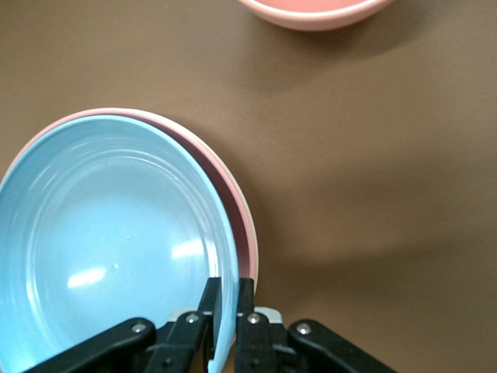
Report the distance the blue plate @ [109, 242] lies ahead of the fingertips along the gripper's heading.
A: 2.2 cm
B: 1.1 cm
B: 1.1 cm
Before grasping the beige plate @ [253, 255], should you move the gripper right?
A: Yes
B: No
A: Yes
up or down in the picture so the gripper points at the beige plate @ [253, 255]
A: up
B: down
A: up
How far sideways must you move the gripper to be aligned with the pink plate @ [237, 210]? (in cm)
0.4 cm to the right.
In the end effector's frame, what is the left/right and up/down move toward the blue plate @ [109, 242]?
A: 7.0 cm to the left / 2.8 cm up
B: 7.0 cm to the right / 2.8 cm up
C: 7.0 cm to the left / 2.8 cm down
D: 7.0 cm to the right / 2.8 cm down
A: 7.0 cm to the left / 2.8 cm up
